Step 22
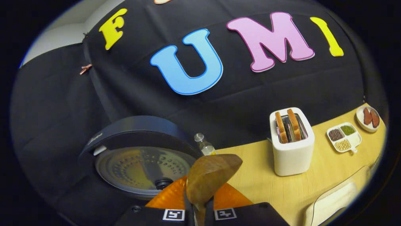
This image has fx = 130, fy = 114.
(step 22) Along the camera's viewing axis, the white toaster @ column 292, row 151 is 9.9 inches out.
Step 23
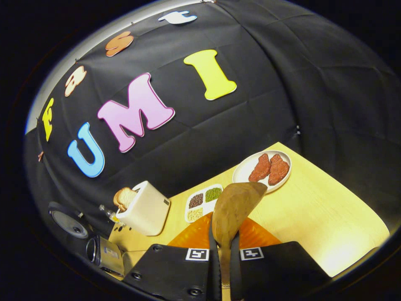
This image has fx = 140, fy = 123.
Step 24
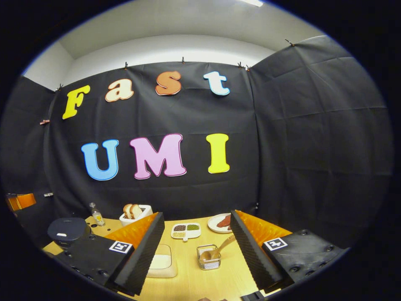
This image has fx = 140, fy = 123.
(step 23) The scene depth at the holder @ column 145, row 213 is 15.6 inches.
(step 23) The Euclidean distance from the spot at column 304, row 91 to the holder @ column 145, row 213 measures 35.2 inches.
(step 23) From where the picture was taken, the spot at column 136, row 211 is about 14.5 inches away.
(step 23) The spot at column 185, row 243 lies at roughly 2.8 inches from the camera.
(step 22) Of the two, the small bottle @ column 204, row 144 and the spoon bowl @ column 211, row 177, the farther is the small bottle.
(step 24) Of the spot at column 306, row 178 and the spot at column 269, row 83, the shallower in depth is the spot at column 306, row 178.
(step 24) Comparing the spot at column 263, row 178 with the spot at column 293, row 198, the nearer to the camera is the spot at column 293, row 198.
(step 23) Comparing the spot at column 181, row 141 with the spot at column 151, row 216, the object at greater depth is the spot at column 181, row 141.
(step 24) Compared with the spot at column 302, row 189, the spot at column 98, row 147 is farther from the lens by 4.8 inches.
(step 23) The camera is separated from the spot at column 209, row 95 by 22.0 inches.
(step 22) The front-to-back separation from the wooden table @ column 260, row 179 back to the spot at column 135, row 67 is 7.5 inches.
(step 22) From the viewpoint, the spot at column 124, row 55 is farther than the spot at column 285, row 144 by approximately 9.3 inches.
